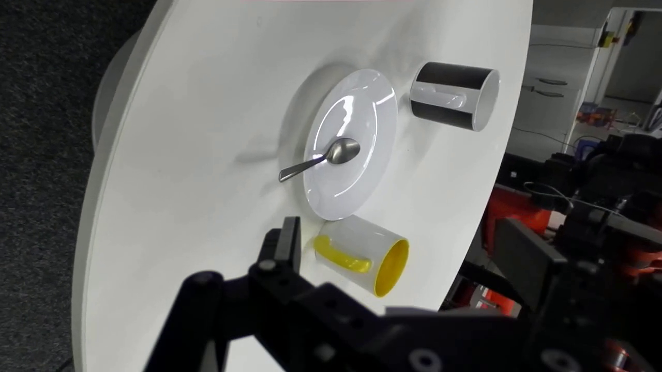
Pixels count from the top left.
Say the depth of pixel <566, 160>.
about 81.2in

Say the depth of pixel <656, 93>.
about 93.1in

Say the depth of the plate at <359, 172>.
about 19.1in

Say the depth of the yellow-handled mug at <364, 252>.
about 16.7in

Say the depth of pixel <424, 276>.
about 35.4in

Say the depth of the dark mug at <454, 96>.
about 18.8in

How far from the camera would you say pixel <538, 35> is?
about 86.7in

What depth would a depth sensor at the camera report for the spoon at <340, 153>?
about 16.6in

